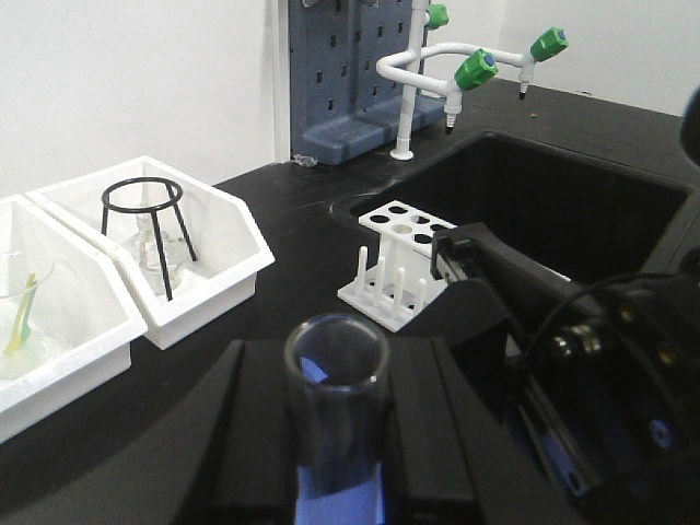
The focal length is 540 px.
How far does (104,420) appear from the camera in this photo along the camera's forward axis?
0.476m

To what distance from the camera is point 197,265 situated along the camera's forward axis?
0.683 m

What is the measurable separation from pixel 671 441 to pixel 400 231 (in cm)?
48.1

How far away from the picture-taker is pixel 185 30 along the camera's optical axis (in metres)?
0.755

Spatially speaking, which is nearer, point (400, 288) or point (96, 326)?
point (96, 326)

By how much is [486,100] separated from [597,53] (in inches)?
12.71

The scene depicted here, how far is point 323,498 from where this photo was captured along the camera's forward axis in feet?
0.331

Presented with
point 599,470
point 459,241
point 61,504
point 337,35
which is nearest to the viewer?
point 61,504

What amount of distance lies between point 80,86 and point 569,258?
927 millimetres

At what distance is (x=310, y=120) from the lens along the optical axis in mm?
982

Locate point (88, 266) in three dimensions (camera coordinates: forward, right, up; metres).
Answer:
(0.500, -0.235, -0.026)

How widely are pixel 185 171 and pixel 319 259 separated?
0.926 ft

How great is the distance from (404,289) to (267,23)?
20.12 inches

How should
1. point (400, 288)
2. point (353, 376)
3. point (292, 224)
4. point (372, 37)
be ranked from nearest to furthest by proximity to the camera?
point (353, 376) < point (400, 288) < point (292, 224) < point (372, 37)

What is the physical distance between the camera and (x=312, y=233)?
77.2 cm

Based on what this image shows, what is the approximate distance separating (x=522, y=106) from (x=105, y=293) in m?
1.153

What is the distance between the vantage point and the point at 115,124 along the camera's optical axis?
0.726 meters

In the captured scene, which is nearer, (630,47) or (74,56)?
(74,56)

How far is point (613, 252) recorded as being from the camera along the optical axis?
1050 mm

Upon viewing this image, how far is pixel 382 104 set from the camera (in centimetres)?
113.8

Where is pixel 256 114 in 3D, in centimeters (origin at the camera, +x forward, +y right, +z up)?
(91.4, -14.7, 20.9)

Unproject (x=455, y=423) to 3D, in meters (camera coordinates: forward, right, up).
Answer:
(0.095, 0.020, -0.032)

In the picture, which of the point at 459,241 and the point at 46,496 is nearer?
the point at 459,241
